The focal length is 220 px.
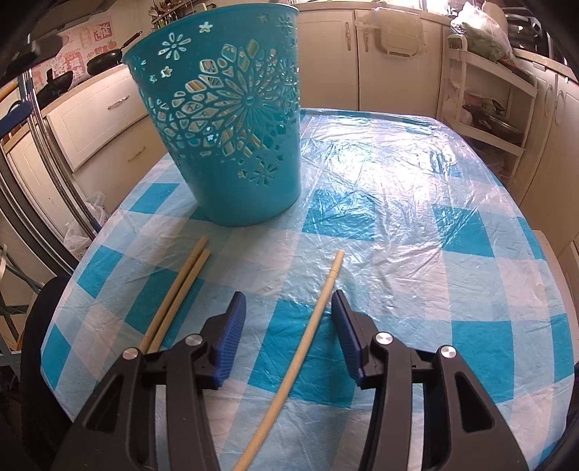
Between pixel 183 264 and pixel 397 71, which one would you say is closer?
pixel 183 264

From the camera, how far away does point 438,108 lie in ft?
2.224

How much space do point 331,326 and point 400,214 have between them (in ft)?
0.361

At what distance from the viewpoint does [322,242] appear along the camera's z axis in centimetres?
16.0

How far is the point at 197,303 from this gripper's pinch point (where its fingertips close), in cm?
6.3

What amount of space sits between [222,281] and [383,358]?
114mm

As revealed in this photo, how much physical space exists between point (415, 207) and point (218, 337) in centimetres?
17.9

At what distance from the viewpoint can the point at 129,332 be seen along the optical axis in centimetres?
12.4

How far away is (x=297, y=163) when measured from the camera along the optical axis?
0.558 feet

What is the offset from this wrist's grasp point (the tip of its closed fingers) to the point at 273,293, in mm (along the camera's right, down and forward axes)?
(-11, -5, 8)

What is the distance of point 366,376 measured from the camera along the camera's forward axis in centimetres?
6.1

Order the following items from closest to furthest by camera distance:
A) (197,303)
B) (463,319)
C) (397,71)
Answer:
(463,319)
(197,303)
(397,71)

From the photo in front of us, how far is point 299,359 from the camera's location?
106 mm

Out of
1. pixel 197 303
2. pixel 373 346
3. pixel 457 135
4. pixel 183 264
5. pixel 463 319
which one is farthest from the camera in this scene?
pixel 457 135

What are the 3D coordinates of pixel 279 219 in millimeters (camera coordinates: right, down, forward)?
(-8, -19, 181)

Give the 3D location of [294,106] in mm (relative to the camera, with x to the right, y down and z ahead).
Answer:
(3, -92, 131)

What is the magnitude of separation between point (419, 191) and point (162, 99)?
0.719 ft

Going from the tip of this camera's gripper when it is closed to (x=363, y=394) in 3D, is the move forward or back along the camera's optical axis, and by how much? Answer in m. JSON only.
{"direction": "back", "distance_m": 0.041}

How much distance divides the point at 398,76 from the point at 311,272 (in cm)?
98.3

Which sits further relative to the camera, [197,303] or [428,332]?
[197,303]

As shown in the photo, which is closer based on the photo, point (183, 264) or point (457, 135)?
point (183, 264)

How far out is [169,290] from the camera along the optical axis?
0.146m

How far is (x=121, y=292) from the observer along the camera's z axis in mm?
148

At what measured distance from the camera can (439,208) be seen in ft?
0.544

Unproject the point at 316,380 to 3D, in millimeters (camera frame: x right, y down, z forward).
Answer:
(14, 71, 98)

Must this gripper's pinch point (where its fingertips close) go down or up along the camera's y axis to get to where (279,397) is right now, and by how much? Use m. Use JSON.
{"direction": "down", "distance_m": 0.042}

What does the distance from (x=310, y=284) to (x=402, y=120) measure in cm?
32.6
